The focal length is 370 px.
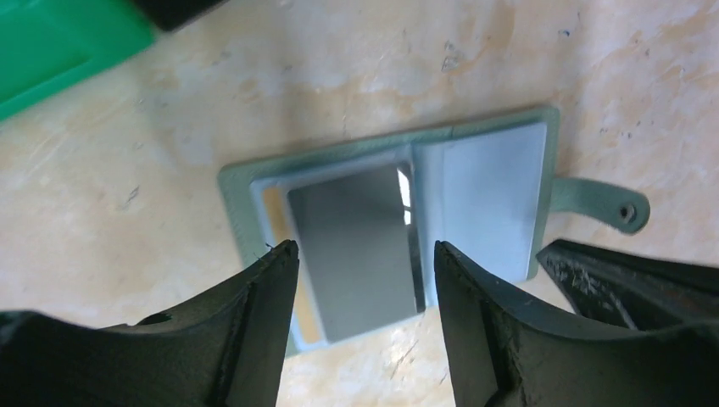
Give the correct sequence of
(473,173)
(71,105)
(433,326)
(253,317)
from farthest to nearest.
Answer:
(433,326) > (473,173) > (71,105) > (253,317)

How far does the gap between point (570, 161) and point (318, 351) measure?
171 millimetres

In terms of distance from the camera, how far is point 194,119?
0.136 m

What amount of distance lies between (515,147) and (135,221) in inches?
6.61

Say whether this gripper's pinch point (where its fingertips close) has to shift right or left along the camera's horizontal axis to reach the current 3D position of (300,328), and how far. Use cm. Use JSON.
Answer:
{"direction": "left", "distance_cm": 3.2}

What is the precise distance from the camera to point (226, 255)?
161 mm

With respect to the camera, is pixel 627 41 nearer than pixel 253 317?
No

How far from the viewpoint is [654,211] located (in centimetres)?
23.5

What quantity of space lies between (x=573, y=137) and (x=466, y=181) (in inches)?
2.69

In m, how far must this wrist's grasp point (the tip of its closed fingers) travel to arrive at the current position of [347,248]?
0.020

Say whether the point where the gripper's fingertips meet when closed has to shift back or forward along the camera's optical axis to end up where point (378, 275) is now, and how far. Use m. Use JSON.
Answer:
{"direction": "forward", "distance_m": 0.028}

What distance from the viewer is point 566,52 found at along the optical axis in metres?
0.169

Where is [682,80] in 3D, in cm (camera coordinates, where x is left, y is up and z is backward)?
(-17.2, 6.6, -19.6)

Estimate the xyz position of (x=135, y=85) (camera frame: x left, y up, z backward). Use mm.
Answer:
(80, 41, -126)

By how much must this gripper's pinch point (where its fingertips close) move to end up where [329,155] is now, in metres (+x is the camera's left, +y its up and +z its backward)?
(0.015, 0.040, -0.006)

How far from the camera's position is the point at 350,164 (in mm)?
154

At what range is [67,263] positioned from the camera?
0.143 metres

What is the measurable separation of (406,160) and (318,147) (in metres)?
0.039

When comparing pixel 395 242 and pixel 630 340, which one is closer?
pixel 630 340

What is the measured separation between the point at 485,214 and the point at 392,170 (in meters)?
0.058

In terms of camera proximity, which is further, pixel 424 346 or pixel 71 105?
pixel 424 346

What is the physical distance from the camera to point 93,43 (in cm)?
8.8

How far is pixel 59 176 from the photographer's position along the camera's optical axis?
130 mm

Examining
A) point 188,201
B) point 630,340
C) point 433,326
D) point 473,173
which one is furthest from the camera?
point 433,326

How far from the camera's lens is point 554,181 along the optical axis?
0.650 feet

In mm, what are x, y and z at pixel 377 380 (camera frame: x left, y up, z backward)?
(-7, -109, -224)

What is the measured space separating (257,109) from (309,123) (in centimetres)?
2.1
